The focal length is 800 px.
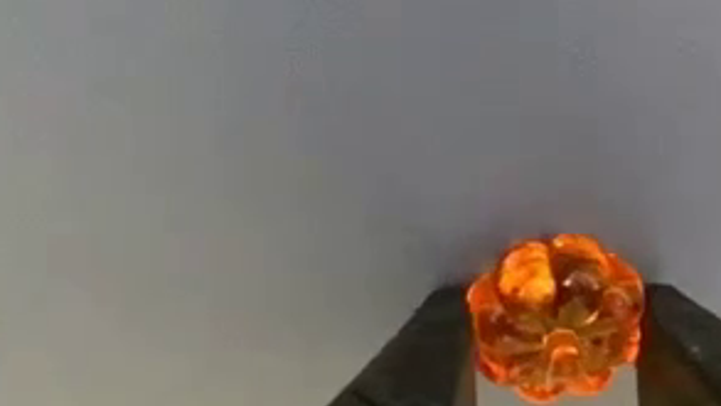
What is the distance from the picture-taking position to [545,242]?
100mm

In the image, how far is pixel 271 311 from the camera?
0.11m

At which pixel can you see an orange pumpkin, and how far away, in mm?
(557, 316), 97 mm

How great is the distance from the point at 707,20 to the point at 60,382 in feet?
0.31

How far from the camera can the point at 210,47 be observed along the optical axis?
8.9cm

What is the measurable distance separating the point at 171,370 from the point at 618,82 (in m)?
0.07

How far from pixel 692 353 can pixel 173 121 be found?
62 millimetres

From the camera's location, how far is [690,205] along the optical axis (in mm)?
96

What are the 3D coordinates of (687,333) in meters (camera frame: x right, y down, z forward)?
(0.036, 0.014, 0.084)

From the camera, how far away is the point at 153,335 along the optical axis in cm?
11.0

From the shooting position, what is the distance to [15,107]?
0.09m

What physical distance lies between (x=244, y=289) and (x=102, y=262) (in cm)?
1.7

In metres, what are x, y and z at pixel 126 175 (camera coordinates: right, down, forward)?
(-0.027, -0.003, 0.097)

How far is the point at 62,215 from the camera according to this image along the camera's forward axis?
0.329 feet

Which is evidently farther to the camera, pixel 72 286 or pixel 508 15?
pixel 72 286

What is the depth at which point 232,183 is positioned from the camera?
97 mm
